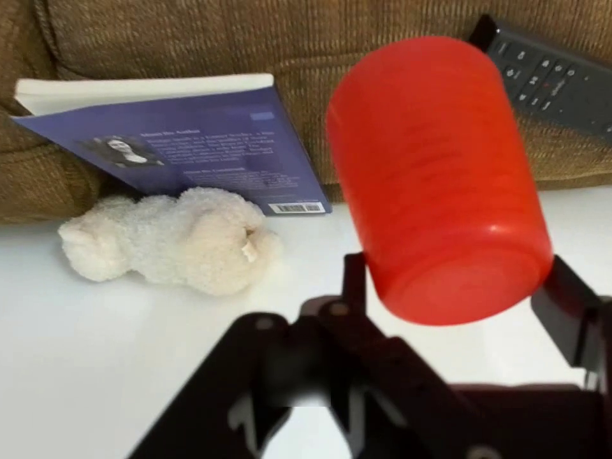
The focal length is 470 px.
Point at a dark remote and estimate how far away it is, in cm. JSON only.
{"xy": [601, 95], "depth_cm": 30.1}
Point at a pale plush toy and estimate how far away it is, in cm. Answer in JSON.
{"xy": [167, 239], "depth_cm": 36.5}
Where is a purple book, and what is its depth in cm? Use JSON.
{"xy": [220, 140], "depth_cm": 32.0}
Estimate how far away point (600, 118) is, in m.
0.314
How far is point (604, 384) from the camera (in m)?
0.088
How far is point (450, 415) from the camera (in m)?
0.077
